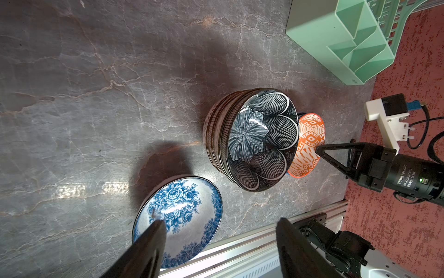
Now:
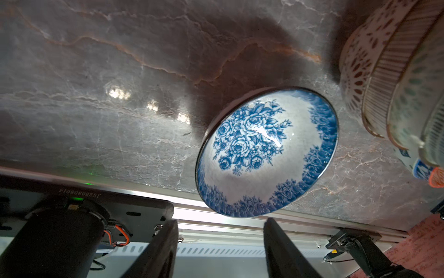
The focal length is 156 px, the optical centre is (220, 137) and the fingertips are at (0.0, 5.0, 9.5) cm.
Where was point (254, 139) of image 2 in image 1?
[180, 202]
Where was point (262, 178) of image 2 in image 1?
[195, 226]
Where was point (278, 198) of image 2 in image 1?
[206, 235]
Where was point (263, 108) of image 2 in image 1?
[174, 184]
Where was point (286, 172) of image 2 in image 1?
[207, 215]
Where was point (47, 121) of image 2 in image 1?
[16, 268]
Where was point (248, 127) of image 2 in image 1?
[171, 198]
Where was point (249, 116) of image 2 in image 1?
[168, 192]
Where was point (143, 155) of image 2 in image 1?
[100, 254]
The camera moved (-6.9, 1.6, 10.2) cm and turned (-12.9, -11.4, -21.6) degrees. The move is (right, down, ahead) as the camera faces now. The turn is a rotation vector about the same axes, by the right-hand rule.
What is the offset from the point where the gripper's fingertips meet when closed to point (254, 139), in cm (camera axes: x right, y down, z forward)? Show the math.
Same point in image 1: (180, 202)
Lens distortion: small
Corrected for the turn = (180, 202) rotated by (12.9, 11.4, 21.6) degrees = (200, 151)
Parallax in x = 200 − 254 = -54 px
Pixels from centre = 200 − 220 = -20 px
Depth = (focal length × move right − pixels from centre × move ahead) ÷ parallax = (156 × (-6.9) − (-20) × 10.2) ÷ (-54) = (-1076.4 − (-204)) ÷ (-54) = -872.4 ÷ (-54) = 16.2 cm
Right of the camera = (x − centre x) × depth ÷ focal length = (254 − 220) × 16.2 ÷ 156 = 3.5 cm
Down from the camera = (y − centre y) × depth ÷ focal length = (139 − 137) × 16.2 ÷ 156 = 0.2 cm
From the fingertips = (right, down, depth) − fingertips = (3.5, 0.2, 16.2) − (0.0, 5.0, 9.5) = (3.5, -4.8, 6.7) cm
Would the fingertips close on that exact spot? no
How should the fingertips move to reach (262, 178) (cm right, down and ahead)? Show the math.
Same point in image 1: (195, 226)
Lens distortion: small
Corrected for the turn = (195, 226) rotated by (12.9, 11.4, 21.6) degrees = (205, 175)
Parallax in x = 205 − 262 = -57 px
Pixels from centre = 205 − 220 = -15 px
Depth = (focal length × move right − pixels from centre × move ahead) ÷ parallax = (156 × (-6.9) − (-15) × 10.2) ÷ (-57) = (-1076.4 − (-153)) ÷ (-57) = -923.4 ÷ (-57) = 16.2 cm
Right of the camera ≈ 4.4 cm
Down from the camera ≈ 4.0 cm
From the fingertips = (right, down, depth) − fingertips = (4.4, 4.0, 16.2) − (0.0, 5.0, 9.5) = (4.4, -1.0, 6.7) cm
Would the fingertips close on that exact spot? no
